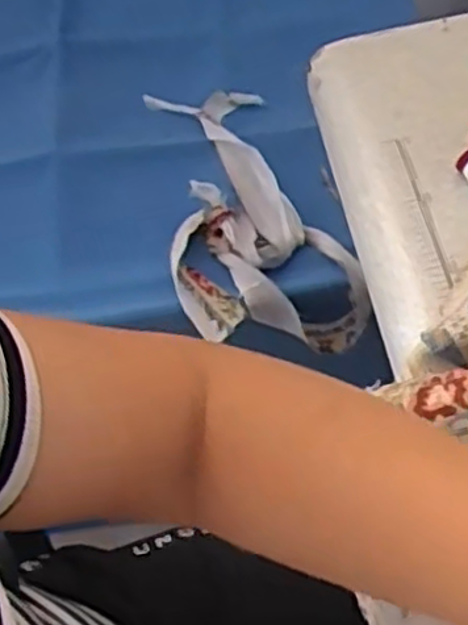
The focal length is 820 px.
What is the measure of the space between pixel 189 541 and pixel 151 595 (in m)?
0.04

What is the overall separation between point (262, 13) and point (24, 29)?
25.1cm

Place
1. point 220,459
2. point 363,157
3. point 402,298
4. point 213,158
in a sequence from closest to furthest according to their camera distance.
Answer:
point 220,459 → point 402,298 → point 363,157 → point 213,158

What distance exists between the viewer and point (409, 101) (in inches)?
21.69

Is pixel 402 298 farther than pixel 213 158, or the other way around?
pixel 213 158

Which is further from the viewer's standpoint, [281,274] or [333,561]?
[281,274]

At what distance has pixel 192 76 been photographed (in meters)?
0.86

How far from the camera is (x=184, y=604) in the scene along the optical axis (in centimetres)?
56.5

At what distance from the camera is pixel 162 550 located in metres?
0.56

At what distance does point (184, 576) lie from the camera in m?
0.56

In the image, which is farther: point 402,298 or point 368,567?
point 402,298

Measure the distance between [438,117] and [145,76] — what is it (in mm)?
408

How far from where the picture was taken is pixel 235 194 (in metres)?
0.77

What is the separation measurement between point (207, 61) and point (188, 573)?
0.54 metres

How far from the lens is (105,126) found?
0.82m

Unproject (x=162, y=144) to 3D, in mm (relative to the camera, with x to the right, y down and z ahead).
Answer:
(-70, -167, 817)

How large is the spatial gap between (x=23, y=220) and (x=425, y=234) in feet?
1.39

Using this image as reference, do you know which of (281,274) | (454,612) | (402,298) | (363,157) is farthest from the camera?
(281,274)

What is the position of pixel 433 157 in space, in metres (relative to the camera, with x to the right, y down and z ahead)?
(0.130, -0.102, 0.527)

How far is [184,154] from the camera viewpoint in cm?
80.2

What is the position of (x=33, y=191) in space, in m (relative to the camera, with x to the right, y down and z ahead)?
(-0.185, -0.113, 0.779)

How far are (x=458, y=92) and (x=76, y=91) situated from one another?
0.43 m

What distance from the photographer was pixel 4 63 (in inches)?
34.20
